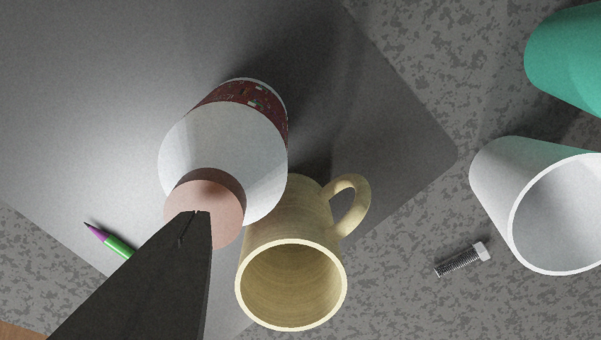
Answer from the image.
- Report the point-to-point distance between the cup at pixel (548, 207) and the mug at pixel (298, 270).
[A] 12.6cm
[B] 31.0cm
[C] 19.7cm
- C
- Which is nearer in depth, the bottle at pixel (227, 158) or the cup at pixel (548, 207)?
[A] the cup
[B] the bottle
- B
- What's farther from the viewpoint: point (322, 273) or the bolt at pixel (464, 258)?
[A] the bolt at pixel (464, 258)
[B] point (322, 273)
- A
- Please report the distance between the lens and point (42, 103).
[A] 28.2cm
[B] 17.3cm
- A
